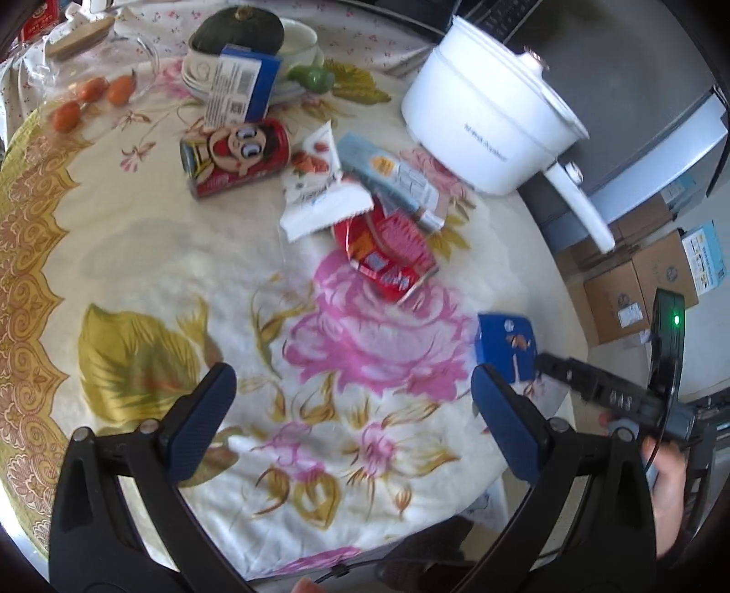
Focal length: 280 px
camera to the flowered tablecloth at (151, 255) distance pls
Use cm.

17.1 centimeters

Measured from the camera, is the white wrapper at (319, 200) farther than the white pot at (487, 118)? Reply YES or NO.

NO

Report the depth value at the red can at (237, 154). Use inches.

7.1 inches

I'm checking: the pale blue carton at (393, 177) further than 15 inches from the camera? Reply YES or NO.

NO

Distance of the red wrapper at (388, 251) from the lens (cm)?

21.0 centimeters

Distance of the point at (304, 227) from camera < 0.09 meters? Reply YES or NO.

NO

